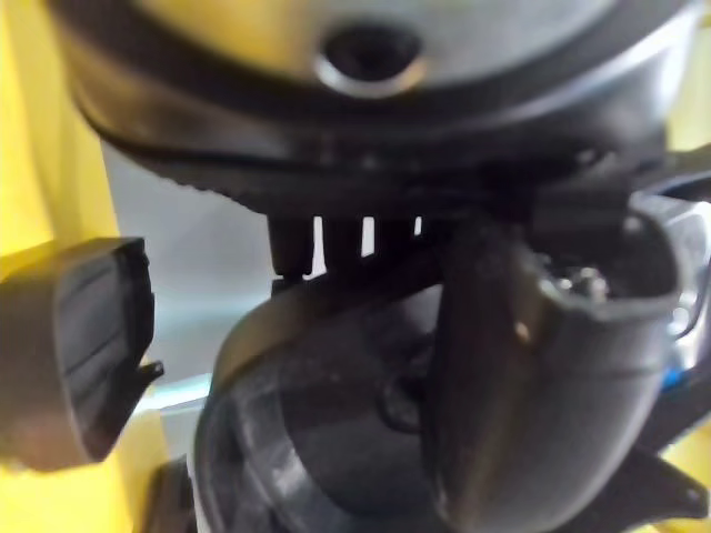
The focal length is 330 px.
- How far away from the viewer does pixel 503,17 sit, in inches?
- Depth: 1.7 in.
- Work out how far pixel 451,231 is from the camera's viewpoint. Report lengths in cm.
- Roughly 6.2 cm from the viewpoint.
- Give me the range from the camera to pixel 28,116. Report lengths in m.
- Somewhere near 0.069 m.
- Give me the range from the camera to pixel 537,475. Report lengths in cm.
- 5.1 cm or so.
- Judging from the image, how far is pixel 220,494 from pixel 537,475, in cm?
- Just about 6.9 cm.
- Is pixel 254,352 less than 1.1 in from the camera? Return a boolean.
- False
